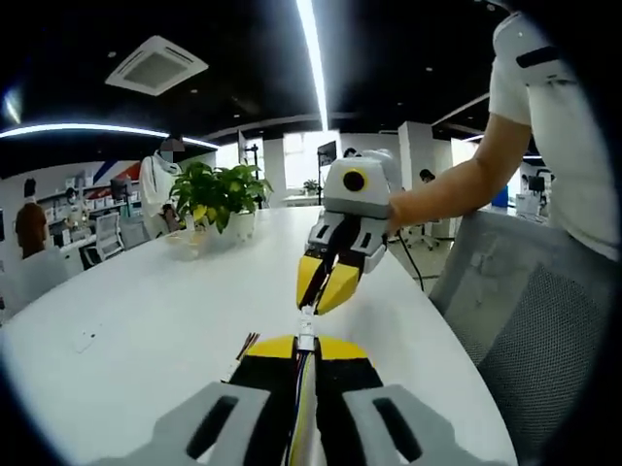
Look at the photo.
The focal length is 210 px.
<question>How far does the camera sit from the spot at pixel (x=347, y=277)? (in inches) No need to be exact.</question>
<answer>6 inches.</answer>
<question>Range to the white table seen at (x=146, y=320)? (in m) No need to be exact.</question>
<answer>0.26 metres.</answer>
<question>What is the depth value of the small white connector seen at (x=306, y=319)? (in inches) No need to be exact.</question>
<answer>5 inches.</answer>
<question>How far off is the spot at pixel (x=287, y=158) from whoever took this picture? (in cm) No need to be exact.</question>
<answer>544 centimetres.</answer>
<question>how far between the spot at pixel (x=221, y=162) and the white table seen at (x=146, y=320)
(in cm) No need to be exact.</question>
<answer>616 centimetres.</answer>
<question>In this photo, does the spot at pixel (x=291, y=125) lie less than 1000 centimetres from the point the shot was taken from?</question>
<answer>Yes.</answer>
